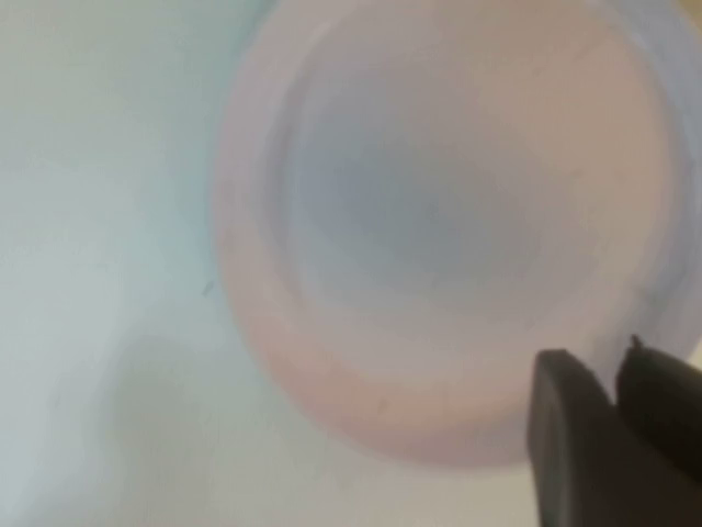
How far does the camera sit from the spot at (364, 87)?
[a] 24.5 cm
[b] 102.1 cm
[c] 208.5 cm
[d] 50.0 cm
[a]
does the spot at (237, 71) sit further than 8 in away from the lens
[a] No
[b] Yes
[b]
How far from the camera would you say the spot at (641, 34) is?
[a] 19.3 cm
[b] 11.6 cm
[a]
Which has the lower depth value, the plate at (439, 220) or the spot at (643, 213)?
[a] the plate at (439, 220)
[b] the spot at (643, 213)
[b]
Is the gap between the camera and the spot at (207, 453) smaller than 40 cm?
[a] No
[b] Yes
[b]
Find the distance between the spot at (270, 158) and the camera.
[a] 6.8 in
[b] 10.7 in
[b]
